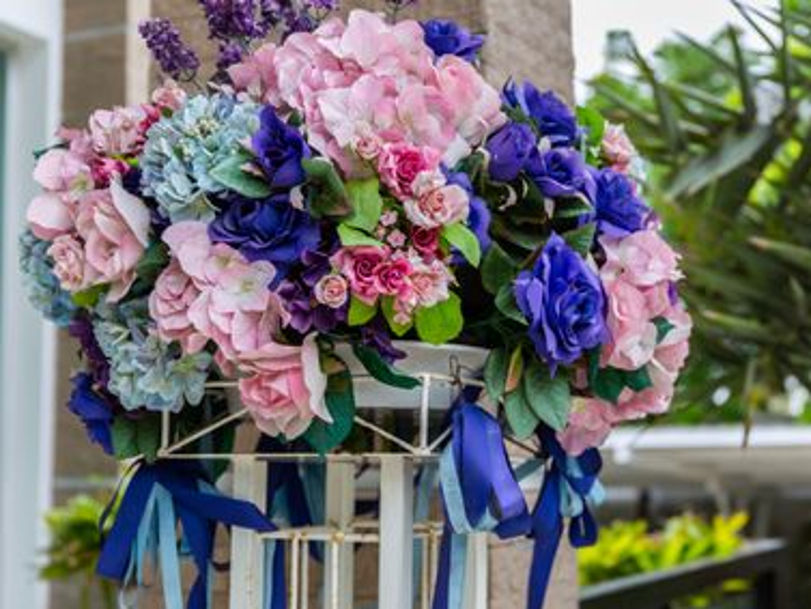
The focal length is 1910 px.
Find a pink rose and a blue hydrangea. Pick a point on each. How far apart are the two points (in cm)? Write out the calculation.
Pink rose: pixel (112, 235), depth ≈ 146.4 cm
Blue hydrangea: pixel (194, 153), depth ≈ 144.7 cm
Gap in the image plane ≈ 9.0 cm
Depth gap = 146.4 - 144.7 = 1.7 cm
Distance = √(gap in the image plane² + depth gap²) = √(9.0² + 1.7²) = 9.2 cm
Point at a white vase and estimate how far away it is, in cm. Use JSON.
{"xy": [418, 369], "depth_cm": 153.3}
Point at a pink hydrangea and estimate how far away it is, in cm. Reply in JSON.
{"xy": [373, 91], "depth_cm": 145.7}
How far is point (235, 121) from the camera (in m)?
1.459
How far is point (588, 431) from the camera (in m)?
1.626
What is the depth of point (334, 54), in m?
1.486
